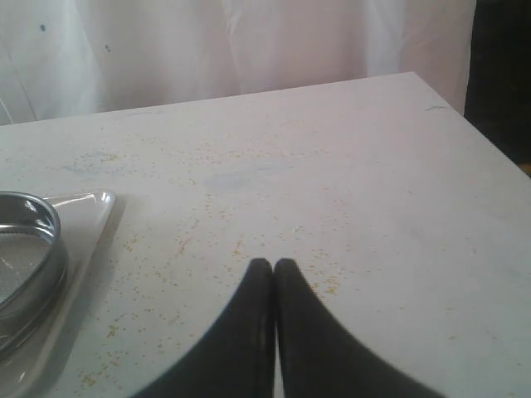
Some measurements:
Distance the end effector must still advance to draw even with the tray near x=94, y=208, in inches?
About 13 inches

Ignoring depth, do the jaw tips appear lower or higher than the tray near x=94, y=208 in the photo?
Lower

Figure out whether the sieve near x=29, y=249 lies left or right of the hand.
Left

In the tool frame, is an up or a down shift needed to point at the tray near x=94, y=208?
Down

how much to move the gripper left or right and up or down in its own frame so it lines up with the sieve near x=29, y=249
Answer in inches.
9 inches left, then 5 inches down

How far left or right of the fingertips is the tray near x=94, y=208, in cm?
19 centimetres left

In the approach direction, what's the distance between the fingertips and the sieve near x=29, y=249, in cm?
About 25 centimetres

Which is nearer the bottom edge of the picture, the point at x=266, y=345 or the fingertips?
The point at x=266, y=345

